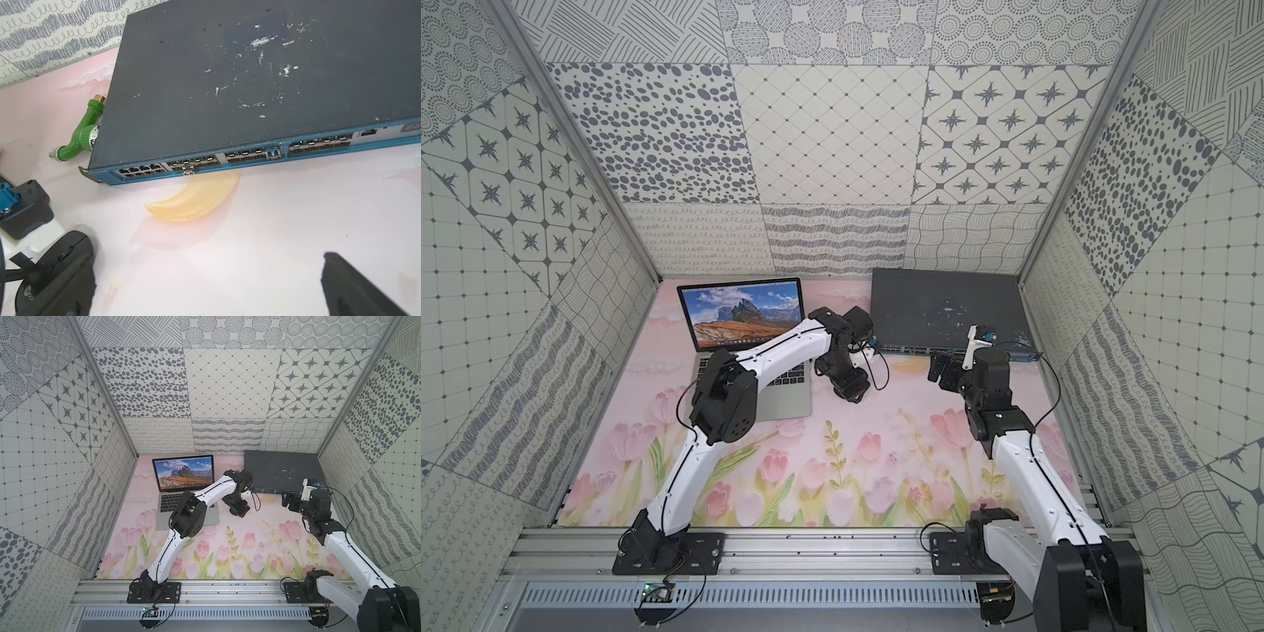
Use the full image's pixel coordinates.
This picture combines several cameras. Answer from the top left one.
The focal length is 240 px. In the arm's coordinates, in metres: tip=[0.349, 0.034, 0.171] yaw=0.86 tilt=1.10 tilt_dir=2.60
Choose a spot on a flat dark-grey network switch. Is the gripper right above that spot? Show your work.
Flat dark-grey network switch: pixel (314, 68)
Spot straight below the gripper: (262, 293)
Offset right in the image ~ 0.087 m
Offset up in the image ~ 0.192 m
Image right, in the arm's axes = (cos(yaw), sin(yaw)) = (cos(0.86), sin(0.86)) = (0.652, 0.758)
Image up, in the arm's axes = (-sin(yaw), cos(yaw)) = (-0.758, 0.652)
Move = offset right * image right + offset up * image up = 0.087 * (0.652, 0.758) + 0.192 * (-0.758, 0.652) = (-0.089, 0.191) m
New position = tip + move = (0.349, 0.034) + (-0.089, 0.191) = (0.260, 0.225) m
Length of the move = sqrt((-0.089)**2 + 0.191**2) = 0.211 m
Lined up (within 0.02 m)? 0.211 >= 0.02, so no
